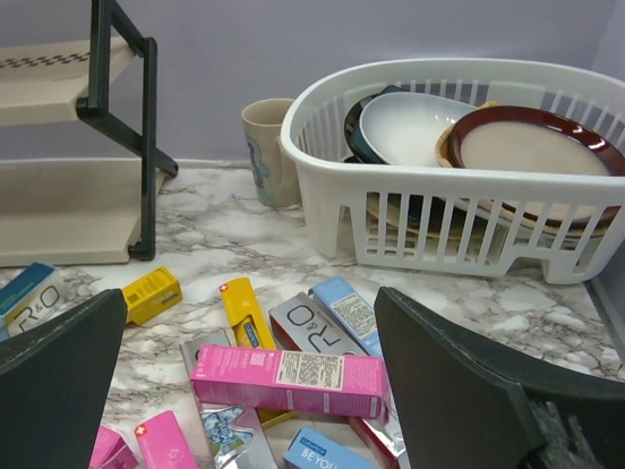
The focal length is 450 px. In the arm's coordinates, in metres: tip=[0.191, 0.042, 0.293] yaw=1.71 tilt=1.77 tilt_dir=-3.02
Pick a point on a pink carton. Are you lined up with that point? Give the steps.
Pink carton: at (246, 376)
Spot straight below the gripper: below the image
Gap right in the image ≈ -0.031 m
Gap up in the image ≈ 0.116 m
Image right, in the arm's axes = (cos(yaw), sin(yaw)) = (cos(1.71), sin(1.71)) = (-0.139, 0.990)
Image up, in the arm's axes = (-sin(yaw), cos(yaw)) = (-0.990, -0.139)
Move = gap right × image right + gap up × image up = -0.031 × (-0.139, 0.990) + 0.116 × (-0.990, -0.139) = (-0.111, -0.047) m
New position = tip + move = (0.191, 0.042) + (-0.111, -0.047) = (0.080, -0.005) m
Distance to move = √((-0.111)² + (-0.047)²) = 0.121 m
Lined up (within 0.02 m)? 0.121 ≥ 0.02, so no
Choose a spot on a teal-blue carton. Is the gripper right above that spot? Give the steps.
Teal-blue carton: at (334, 295)
Spot straight below the gripper: below the image
Gap right in the image ≈ 0.058 m
Gap up in the image ≈ 0.239 m
Image right, in the arm's axes = (cos(yaw), sin(yaw)) = (cos(1.71), sin(1.71)) = (-0.139, 0.990)
Image up, in the arm's axes = (-sin(yaw), cos(yaw)) = (-0.990, -0.139)
Move = gap right × image right + gap up × image up = 0.058 × (-0.139, 0.990) + 0.239 × (-0.990, -0.139) = (-0.245, 0.024) m
New position = tip + move = (0.191, 0.042) + (-0.245, 0.024) = (-0.054, 0.066) m
Distance to move = √((-0.245)² + 0.024²) = 0.246 m
Lined up (within 0.02 m)? 0.246 ≥ 0.02, so no
